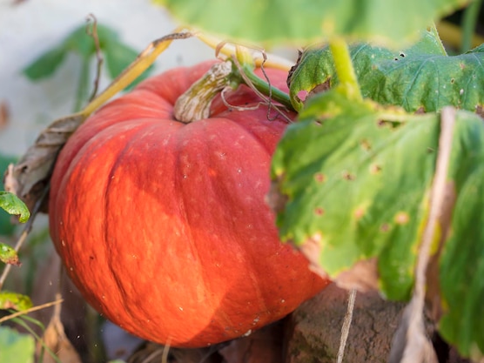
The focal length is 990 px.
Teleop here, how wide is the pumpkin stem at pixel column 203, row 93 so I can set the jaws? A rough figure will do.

Roughly 28 mm.

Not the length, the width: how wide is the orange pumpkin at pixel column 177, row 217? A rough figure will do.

Roughly 289 mm.

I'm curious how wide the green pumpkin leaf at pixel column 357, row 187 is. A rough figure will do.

Roughly 176 mm.

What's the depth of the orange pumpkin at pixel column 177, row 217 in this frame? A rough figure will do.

Roughly 1017 mm.

